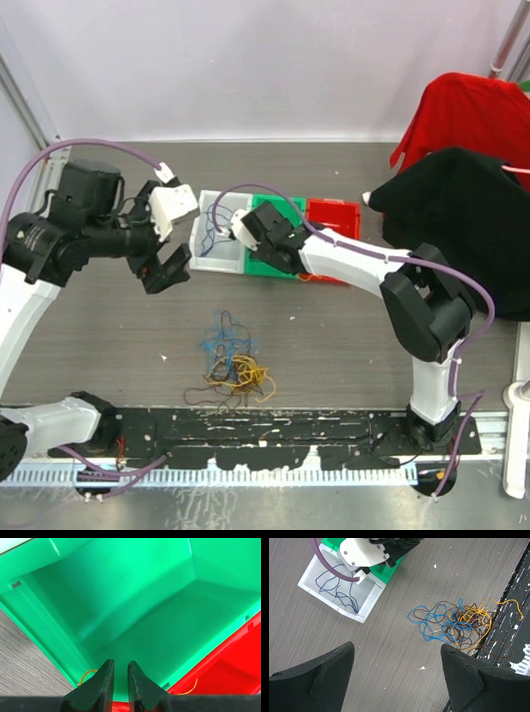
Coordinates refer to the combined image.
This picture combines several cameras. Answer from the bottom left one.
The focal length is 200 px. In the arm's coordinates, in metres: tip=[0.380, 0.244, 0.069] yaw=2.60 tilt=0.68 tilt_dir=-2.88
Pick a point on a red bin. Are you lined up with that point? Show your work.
Red bin: pixel (230, 664)
Spot straight below the gripper: (94, 639)
Gap right in the image ~ 0.176 m
Gap up in the image ~ -0.060 m
Image right, in the arm's axes = (cos(yaw), sin(yaw)) = (cos(2.60), sin(2.60)) = (-0.857, 0.516)
Image up, in the arm's axes = (-sin(yaw), cos(yaw)) = (-0.516, -0.857)
Move = gap right * image right + gap up * image up = 0.176 * (-0.857, 0.516) + (-0.060) * (-0.516, -0.857) = (-0.120, 0.142) m
New position = tip + move = (0.380, 0.244) + (-0.120, 0.142) = (0.260, 0.386) m
Length of the move = sqrt((-0.120)**2 + 0.142**2) = 0.186 m
Lined up (within 0.02 m)? 0.186 >= 0.02, so no
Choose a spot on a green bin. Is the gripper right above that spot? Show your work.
Green bin: pixel (170, 595)
Spot straight below the gripper: (94, 639)
Gap right in the image ~ 0.087 m
Gap up in the image ~ 0.035 m
Image right, in the arm's axes = (cos(yaw), sin(yaw)) = (cos(2.60), sin(2.60)) = (-0.857, 0.516)
Image up, in the arm's axes = (-sin(yaw), cos(yaw)) = (-0.516, -0.857)
Move = gap right * image right + gap up * image up = 0.087 * (-0.857, 0.516) + 0.035 * (-0.516, -0.857) = (-0.093, 0.015) m
New position = tip + move = (0.380, 0.244) + (-0.093, 0.015) = (0.287, 0.259) m
Length of the move = sqrt((-0.093)**2 + 0.015**2) = 0.094 m
Lined up (within 0.02 m)? 0.094 >= 0.02, so no
